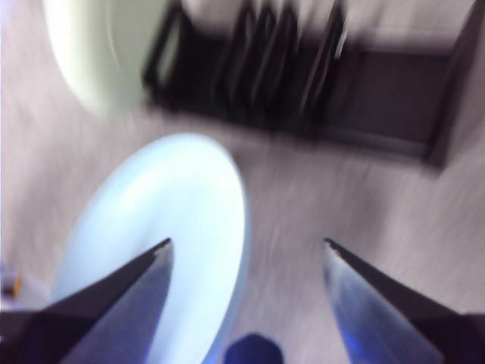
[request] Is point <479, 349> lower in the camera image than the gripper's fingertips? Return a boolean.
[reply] True
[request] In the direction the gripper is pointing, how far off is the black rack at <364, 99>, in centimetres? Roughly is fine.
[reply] 24 cm
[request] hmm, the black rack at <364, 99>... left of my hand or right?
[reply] Right
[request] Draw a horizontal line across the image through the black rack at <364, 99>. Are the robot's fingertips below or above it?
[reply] Below
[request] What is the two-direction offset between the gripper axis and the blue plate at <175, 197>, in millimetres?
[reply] 74 mm to the left, 69 mm down
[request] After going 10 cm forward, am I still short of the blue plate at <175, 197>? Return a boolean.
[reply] True
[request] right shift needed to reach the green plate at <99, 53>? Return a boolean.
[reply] False
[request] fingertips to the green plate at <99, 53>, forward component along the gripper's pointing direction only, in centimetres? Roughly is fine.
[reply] 23 cm
